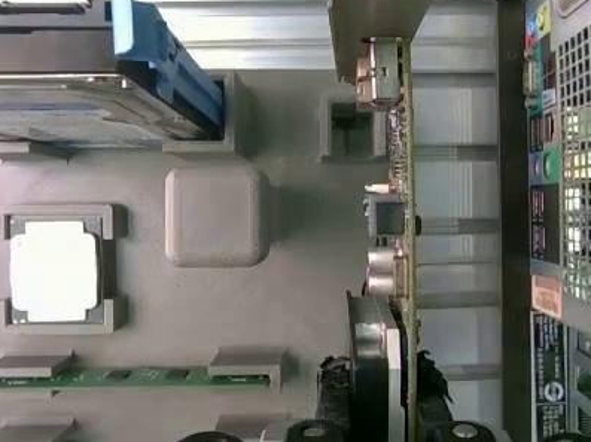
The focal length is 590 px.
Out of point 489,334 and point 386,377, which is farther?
point 489,334

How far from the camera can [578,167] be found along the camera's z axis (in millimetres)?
236

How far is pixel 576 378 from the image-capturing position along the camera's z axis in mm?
284

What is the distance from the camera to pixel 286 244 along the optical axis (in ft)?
1.024

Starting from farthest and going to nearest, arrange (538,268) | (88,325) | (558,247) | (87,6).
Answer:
(88,325), (538,268), (558,247), (87,6)

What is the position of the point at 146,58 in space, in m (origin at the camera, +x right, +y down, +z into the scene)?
(-0.040, -0.044, 0.161)

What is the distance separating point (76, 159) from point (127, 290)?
7.3 centimetres

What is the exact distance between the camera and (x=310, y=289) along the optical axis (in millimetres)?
312

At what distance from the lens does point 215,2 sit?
31.8cm

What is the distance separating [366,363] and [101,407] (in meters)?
0.226

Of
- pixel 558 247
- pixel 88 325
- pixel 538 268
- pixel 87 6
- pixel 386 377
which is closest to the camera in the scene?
pixel 386 377

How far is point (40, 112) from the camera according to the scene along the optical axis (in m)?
0.209

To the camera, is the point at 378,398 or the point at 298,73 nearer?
the point at 378,398

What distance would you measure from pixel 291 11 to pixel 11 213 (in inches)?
7.03

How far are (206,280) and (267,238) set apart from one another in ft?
0.472

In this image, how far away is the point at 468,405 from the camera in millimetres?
312

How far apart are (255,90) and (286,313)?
11.9 cm

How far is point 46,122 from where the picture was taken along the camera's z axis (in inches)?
9.08

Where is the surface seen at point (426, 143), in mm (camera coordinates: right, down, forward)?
(71, -42, 312)

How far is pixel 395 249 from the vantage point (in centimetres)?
14.8

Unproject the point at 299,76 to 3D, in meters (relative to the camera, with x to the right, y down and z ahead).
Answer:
(0.003, -0.077, 0.311)

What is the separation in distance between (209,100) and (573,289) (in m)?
0.176

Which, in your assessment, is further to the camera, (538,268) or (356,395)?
(538,268)
